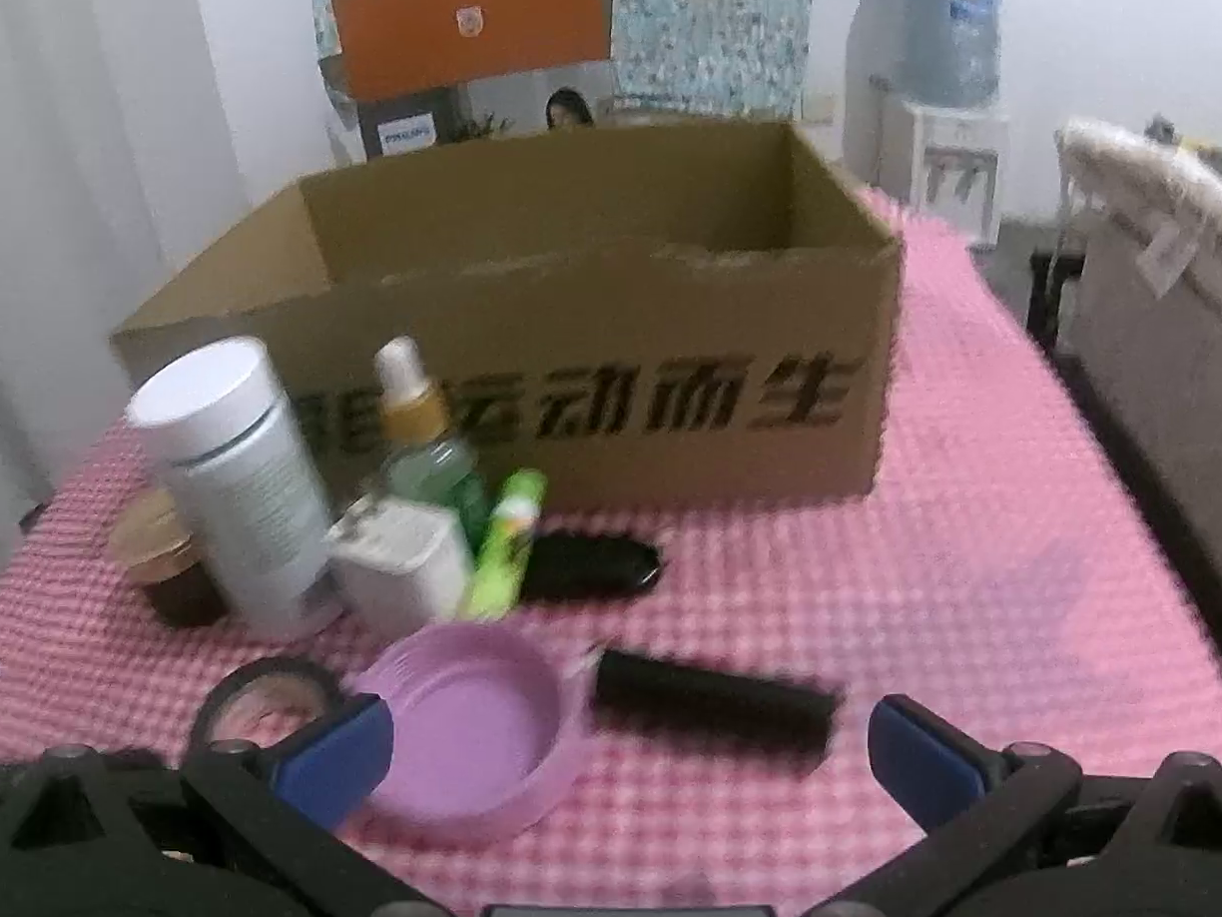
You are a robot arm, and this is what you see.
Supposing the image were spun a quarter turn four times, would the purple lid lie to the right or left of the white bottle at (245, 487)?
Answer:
right
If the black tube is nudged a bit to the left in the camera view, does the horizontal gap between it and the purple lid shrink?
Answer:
yes
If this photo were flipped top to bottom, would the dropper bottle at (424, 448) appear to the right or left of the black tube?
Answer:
left
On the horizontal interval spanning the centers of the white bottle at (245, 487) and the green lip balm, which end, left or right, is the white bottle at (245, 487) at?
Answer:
left
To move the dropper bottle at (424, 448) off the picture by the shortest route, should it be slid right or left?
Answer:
left
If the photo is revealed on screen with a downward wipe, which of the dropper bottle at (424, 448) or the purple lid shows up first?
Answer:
the dropper bottle
